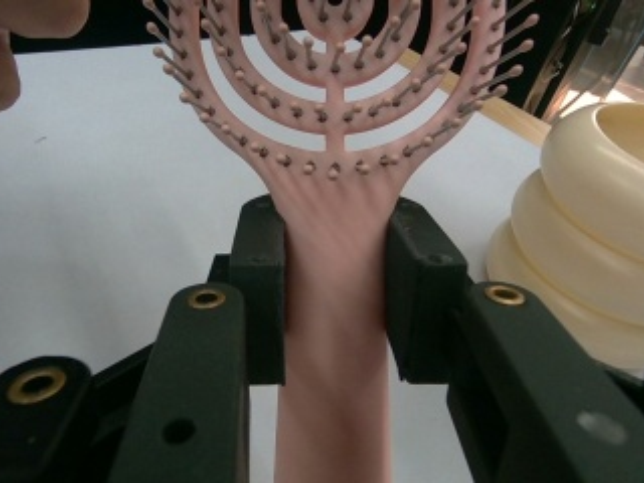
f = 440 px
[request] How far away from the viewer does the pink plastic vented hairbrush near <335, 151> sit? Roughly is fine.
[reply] Around 93 millimetres
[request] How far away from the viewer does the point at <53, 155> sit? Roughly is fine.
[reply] Around 282 millimetres
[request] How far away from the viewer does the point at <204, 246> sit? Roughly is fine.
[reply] Around 244 millimetres
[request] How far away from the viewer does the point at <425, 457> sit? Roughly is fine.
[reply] Around 178 millimetres
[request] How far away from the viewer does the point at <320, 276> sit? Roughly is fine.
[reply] Around 95 millimetres
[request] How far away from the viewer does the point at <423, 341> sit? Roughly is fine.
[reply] Around 84 millimetres
